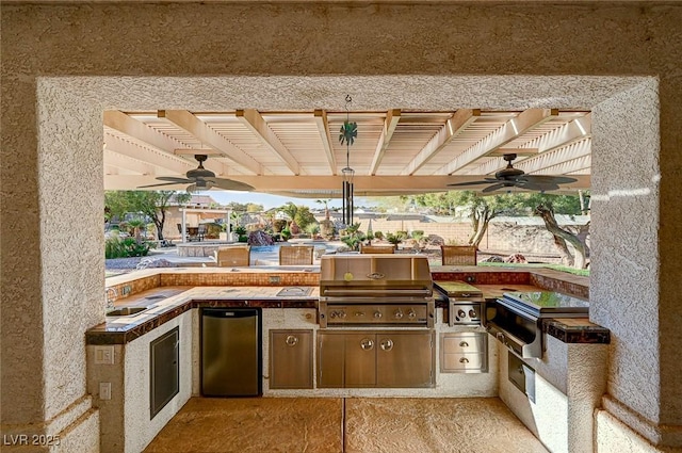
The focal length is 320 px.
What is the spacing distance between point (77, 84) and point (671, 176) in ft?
11.2

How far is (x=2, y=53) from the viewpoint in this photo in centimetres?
180

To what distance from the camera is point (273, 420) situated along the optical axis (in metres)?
2.76

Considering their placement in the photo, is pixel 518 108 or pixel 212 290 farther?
pixel 212 290

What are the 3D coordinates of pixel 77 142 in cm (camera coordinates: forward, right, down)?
(208, -170, -54)

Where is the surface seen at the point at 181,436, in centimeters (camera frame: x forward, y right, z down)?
(255, -126, 166)

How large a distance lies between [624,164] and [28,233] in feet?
11.7

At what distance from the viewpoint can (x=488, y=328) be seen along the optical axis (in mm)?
2916

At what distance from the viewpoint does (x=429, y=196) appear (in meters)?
11.5

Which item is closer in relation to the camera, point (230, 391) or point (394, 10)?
point (394, 10)

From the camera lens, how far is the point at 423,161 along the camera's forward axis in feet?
15.8

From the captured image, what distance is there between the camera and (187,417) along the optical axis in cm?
279

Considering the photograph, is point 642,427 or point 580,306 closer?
point 642,427

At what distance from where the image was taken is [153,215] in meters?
15.2

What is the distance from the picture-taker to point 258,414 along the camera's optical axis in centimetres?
284

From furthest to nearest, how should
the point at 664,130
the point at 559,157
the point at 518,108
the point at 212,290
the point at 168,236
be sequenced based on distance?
the point at 168,236
the point at 559,157
the point at 212,290
the point at 518,108
the point at 664,130

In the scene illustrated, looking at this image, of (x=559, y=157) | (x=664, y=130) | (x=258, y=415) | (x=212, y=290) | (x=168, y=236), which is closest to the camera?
(x=664, y=130)

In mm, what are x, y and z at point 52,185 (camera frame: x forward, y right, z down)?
(1910, -1707, -240)

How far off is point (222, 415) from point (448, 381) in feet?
6.85

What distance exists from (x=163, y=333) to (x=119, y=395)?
52 centimetres

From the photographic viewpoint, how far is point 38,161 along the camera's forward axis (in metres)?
1.84

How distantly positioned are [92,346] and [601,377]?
3364mm

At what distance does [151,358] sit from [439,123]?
3.49m
